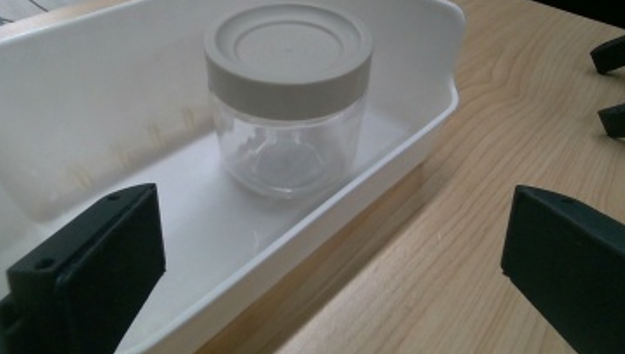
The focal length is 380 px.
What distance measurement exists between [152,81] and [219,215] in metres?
0.088

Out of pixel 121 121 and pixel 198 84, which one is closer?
pixel 121 121

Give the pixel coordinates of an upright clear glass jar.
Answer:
(288,98)

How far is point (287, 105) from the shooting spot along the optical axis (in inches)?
6.13

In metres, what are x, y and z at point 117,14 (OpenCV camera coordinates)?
(-0.099, -0.082, 0.188)

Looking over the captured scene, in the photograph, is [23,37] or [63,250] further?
[23,37]

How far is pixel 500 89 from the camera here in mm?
314

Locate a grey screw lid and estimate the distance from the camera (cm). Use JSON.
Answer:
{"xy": [288, 49], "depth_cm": 18.0}

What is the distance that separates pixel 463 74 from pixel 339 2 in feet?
0.455

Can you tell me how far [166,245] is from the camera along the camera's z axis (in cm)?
20.4

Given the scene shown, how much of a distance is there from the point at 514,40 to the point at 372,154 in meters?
0.225

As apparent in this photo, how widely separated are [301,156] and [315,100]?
0.122 feet

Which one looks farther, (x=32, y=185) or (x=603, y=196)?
(x=603, y=196)

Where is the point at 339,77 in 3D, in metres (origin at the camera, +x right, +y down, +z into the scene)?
(0.011, -0.041, 0.156)

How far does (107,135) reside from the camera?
0.215m

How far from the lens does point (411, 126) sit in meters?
0.259

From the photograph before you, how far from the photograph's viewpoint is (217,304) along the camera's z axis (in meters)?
0.138

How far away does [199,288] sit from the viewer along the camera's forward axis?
7.44 inches

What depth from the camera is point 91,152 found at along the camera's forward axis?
0.700ft
